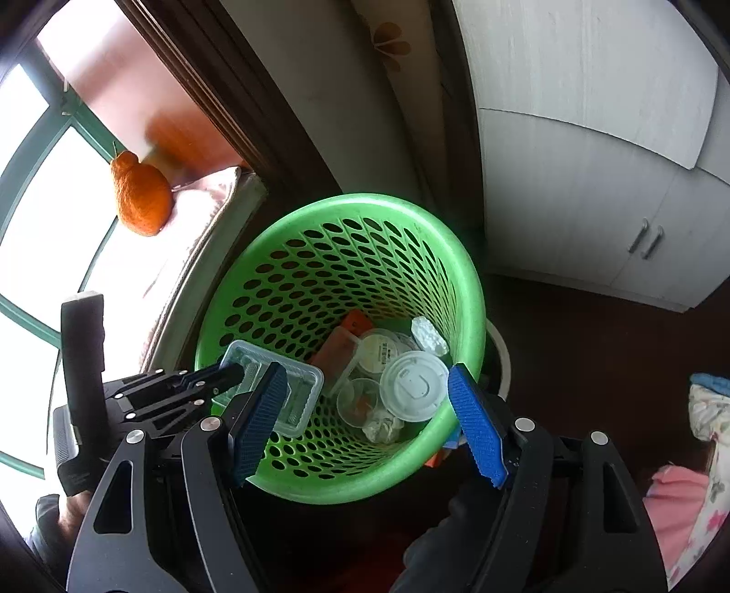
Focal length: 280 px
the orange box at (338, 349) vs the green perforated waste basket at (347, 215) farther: orange box
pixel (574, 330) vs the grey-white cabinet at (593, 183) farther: pixel (574, 330)
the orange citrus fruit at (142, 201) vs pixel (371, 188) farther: pixel (371, 188)
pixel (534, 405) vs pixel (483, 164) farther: pixel (534, 405)
